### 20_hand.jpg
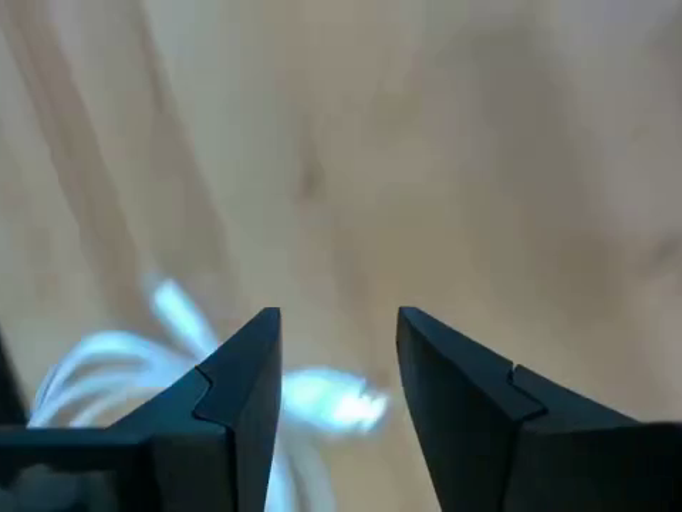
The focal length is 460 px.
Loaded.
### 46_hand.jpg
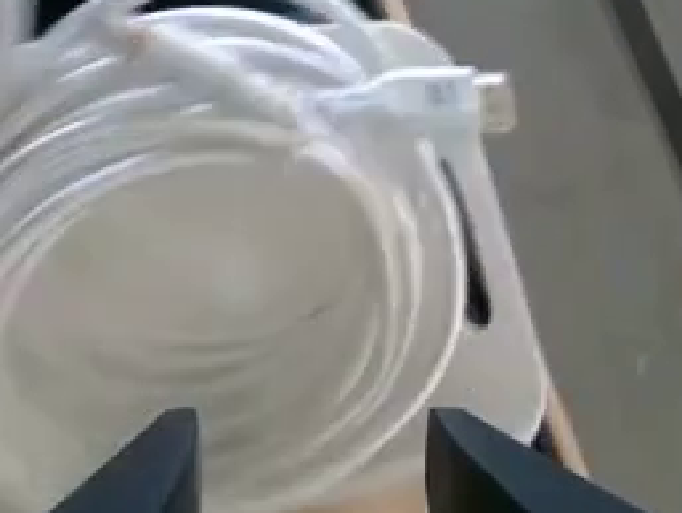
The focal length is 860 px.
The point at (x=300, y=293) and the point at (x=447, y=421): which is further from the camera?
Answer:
The farther one is the point at (x=300, y=293).
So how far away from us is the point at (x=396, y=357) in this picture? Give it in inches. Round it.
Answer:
The depth is 9 inches.
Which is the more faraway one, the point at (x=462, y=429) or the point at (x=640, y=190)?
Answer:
The point at (x=640, y=190).
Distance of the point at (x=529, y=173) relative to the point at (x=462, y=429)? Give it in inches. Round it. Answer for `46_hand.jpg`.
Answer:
56 inches
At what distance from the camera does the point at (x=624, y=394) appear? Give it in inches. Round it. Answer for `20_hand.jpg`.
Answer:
Roughly 6 inches from the viewpoint.
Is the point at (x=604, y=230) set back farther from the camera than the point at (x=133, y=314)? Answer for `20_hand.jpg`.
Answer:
no
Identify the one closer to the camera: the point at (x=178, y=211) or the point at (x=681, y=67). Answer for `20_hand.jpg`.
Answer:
That's the point at (x=681, y=67).
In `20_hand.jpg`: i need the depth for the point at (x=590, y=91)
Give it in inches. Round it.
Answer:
Around 6 inches.
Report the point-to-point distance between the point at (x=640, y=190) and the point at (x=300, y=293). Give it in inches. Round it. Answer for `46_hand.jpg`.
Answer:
Close to 57 inches.
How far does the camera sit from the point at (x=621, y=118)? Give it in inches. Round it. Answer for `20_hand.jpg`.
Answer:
It's about 6 inches away.
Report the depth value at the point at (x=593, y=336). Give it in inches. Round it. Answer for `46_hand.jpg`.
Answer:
It's roughly 57 inches from the lens.
